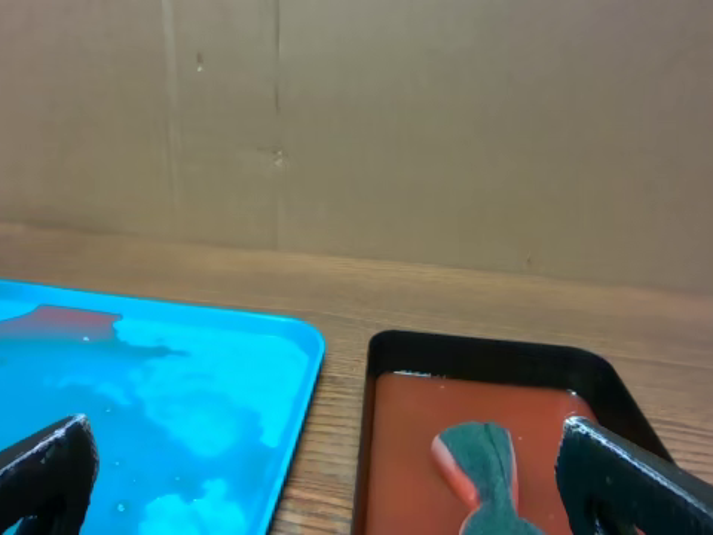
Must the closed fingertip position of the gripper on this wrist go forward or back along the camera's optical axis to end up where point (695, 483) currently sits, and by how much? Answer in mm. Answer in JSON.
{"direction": "back", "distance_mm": 25}

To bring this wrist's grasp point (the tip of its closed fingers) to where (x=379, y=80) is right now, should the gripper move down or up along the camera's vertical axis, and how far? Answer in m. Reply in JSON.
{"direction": "up", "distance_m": 0.249}

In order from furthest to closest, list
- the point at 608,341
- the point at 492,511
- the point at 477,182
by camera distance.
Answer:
the point at 477,182, the point at 608,341, the point at 492,511

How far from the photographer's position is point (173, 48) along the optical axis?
566 mm

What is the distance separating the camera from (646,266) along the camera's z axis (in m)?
0.606

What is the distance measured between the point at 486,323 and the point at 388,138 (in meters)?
0.243

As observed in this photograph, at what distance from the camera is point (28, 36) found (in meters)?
0.579

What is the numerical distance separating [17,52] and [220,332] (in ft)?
1.568

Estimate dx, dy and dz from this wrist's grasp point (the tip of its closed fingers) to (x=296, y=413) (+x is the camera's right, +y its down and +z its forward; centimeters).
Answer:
(-3.9, 7.5, 26.5)

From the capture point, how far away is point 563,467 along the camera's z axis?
0.314 feet

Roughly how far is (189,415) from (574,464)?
0.315 meters

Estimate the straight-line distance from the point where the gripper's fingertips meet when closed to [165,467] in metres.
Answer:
0.261

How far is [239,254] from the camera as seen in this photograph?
63.3 centimetres

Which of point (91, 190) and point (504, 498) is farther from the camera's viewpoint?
point (91, 190)

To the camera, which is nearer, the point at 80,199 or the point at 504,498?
the point at 504,498

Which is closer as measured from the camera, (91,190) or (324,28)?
(324,28)

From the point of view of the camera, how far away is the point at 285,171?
1.999 feet

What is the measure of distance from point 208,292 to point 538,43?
0.448 metres

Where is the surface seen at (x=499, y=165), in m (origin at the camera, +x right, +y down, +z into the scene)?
(0.167, -0.120, 0.579)

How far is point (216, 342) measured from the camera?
17.33 inches

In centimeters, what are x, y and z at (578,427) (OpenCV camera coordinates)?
(4.1, 2.9, 9.1)

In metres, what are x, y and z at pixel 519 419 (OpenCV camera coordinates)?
(0.122, 0.115, 0.374)

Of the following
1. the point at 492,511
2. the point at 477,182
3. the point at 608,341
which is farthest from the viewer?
the point at 477,182

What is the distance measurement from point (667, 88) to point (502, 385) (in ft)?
1.232

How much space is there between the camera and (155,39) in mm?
565

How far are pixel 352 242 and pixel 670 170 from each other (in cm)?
37.3

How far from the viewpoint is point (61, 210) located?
2.197 ft
